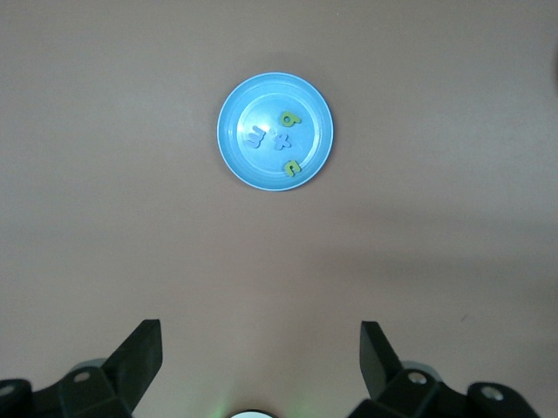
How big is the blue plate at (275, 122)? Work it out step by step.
True size ≈ 19.8 cm
Edge pixels: (275, 72), (275, 190)
Size in the image = 190 − 72 = 118 px
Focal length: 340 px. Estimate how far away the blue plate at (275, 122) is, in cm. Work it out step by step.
Distance from the camera = focal length × true size / size in the image = 340 × 19.8 / 118 = 57.1 cm
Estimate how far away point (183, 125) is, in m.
0.607
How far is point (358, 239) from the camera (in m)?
0.627
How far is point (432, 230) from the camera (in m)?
0.618
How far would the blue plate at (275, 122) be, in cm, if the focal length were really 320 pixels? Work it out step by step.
Distance from the camera = focal length × true size / size in the image = 320 × 19.8 / 118 = 53.7 cm
